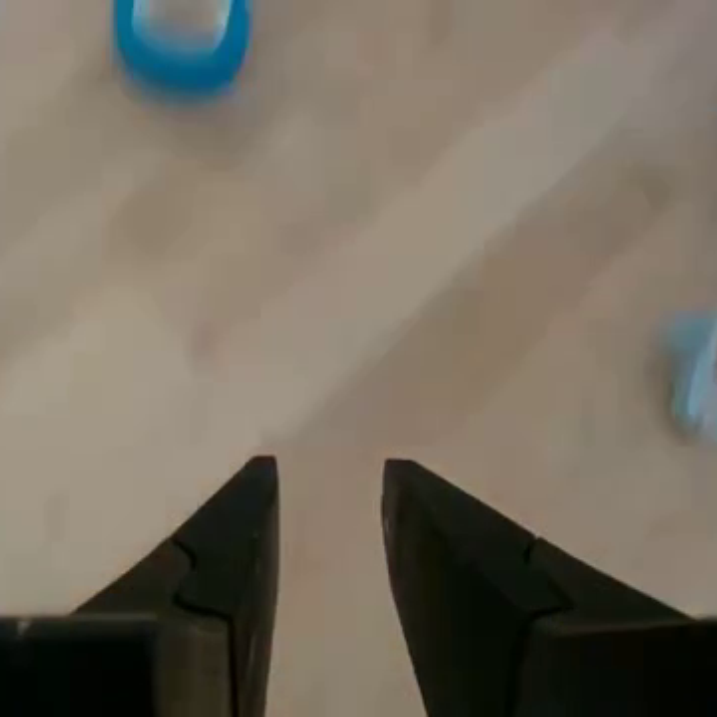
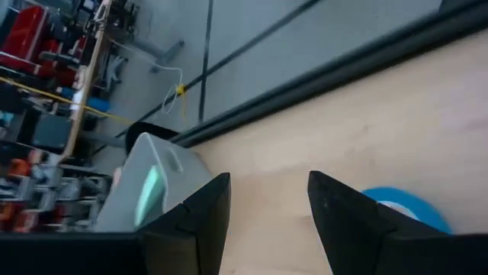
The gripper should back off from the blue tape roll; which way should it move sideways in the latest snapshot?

Left

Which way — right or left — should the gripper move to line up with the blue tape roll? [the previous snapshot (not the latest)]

Left

